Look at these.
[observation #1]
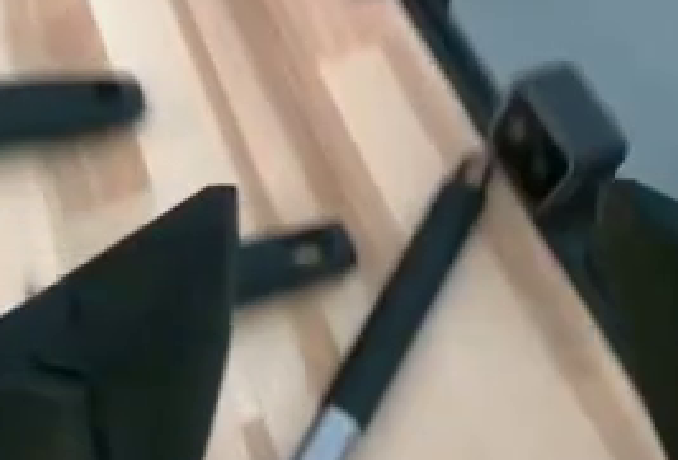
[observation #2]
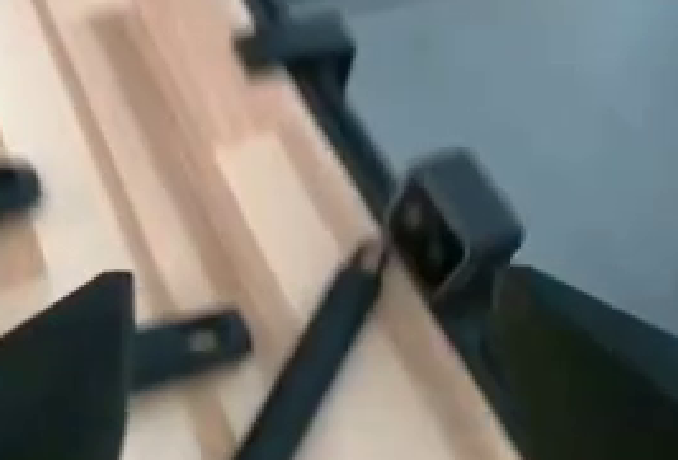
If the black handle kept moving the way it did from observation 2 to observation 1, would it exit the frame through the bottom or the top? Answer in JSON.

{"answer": "the top"}

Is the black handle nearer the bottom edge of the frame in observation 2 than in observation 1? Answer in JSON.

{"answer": "yes"}

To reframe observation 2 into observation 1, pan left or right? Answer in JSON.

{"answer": "left"}

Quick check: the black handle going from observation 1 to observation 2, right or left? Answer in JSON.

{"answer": "left"}

